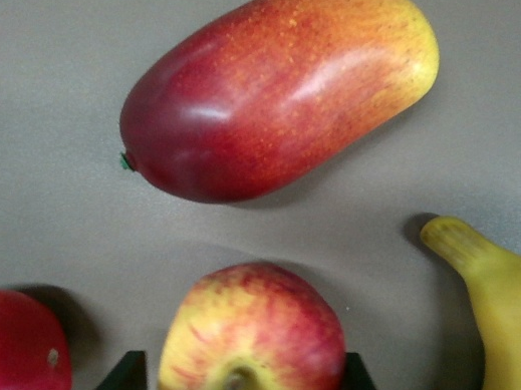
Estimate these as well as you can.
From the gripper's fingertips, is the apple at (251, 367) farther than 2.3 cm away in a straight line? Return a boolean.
True
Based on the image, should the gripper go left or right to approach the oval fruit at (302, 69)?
Right.
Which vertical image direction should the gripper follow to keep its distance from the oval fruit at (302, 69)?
Down.
